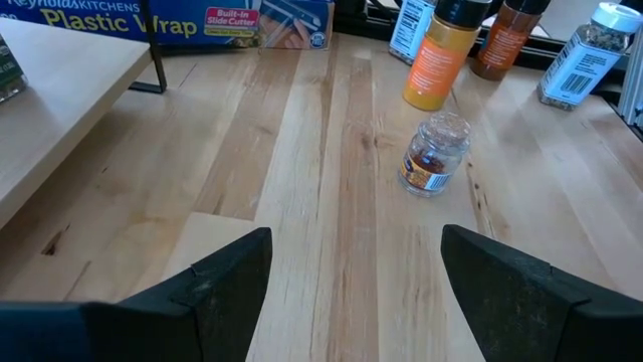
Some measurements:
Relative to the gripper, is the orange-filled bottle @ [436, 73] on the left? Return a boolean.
false
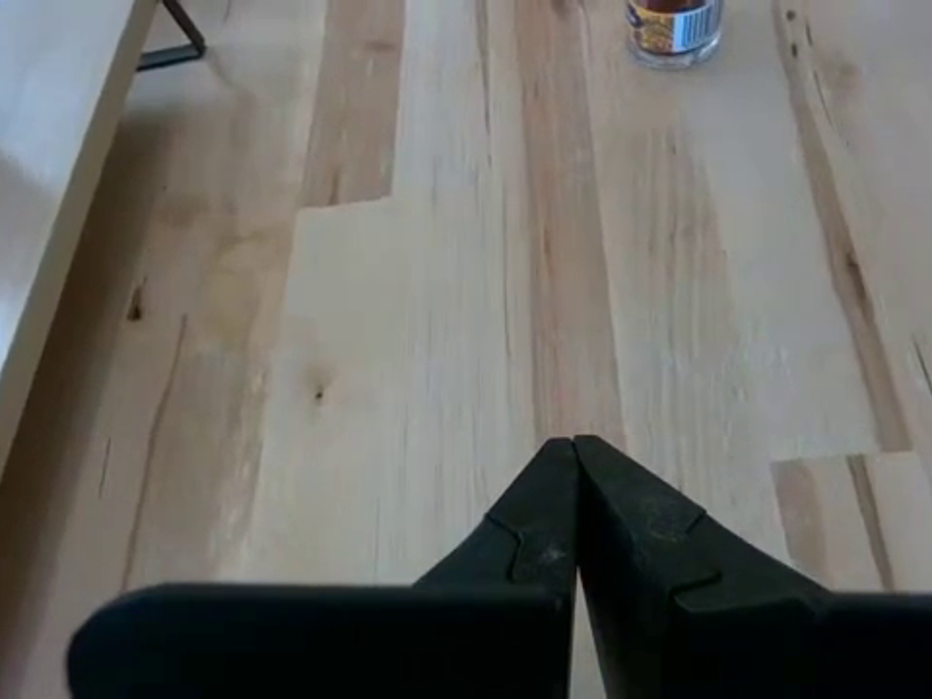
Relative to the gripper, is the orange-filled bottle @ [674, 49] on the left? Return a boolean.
false
